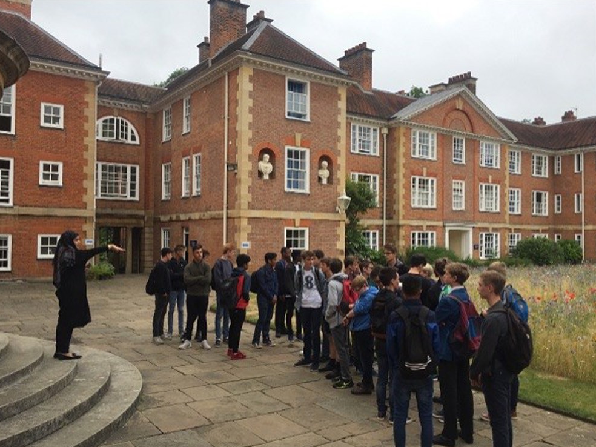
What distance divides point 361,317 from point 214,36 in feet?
76.4

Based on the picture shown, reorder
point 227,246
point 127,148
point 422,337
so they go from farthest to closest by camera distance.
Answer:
1. point 127,148
2. point 227,246
3. point 422,337

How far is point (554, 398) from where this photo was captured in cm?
697

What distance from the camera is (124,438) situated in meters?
5.52

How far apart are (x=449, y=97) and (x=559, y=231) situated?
17316 mm

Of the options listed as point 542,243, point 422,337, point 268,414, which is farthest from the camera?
point 542,243

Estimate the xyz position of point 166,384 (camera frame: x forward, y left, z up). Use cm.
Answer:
(740, 188, -232)

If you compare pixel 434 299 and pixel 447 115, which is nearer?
pixel 434 299

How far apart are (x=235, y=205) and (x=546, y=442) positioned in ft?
56.5

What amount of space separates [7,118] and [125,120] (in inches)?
293

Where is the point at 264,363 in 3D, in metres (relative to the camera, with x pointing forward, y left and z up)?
(8.79, 0.57, -2.39)

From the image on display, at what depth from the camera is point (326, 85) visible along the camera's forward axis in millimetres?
24298

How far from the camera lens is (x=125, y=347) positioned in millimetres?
9811

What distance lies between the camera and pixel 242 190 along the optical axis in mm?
21579

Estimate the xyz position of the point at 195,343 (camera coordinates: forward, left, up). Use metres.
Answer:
(10.22, 2.02, -2.38)

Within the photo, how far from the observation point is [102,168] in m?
27.7

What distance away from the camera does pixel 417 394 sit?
16.8 ft

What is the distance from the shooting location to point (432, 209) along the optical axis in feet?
105

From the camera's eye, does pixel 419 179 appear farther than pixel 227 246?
Yes

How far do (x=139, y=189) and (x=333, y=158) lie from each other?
1167 cm

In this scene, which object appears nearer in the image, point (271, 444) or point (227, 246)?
point (271, 444)

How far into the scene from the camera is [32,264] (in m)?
21.8

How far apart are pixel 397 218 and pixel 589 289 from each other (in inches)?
622
